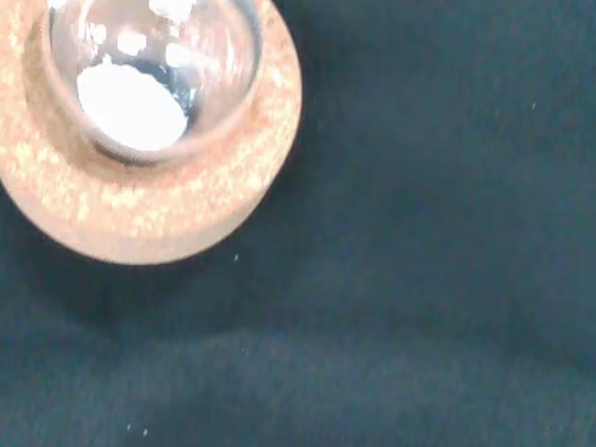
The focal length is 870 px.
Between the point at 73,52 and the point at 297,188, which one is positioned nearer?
the point at 73,52

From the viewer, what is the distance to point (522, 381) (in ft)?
0.784

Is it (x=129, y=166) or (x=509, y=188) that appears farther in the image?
(x=509, y=188)

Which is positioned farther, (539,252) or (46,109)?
(539,252)

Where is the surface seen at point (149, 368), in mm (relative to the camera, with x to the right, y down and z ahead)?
(-37, 37, 219)

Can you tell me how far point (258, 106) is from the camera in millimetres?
207

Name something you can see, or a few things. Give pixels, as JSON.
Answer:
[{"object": "ring", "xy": [139, 208]}]

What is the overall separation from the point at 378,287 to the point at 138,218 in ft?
0.243

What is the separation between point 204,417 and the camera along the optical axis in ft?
0.717

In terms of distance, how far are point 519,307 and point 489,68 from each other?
7.2cm

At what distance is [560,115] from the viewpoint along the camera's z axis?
263mm

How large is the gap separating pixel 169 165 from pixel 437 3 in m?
0.110

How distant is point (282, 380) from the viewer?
22.5 centimetres

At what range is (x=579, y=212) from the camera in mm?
256

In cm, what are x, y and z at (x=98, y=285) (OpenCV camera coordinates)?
(-5.1, 1.6, 22.1)

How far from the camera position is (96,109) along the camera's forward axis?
18.8 centimetres

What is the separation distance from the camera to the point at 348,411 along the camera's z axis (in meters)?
0.227
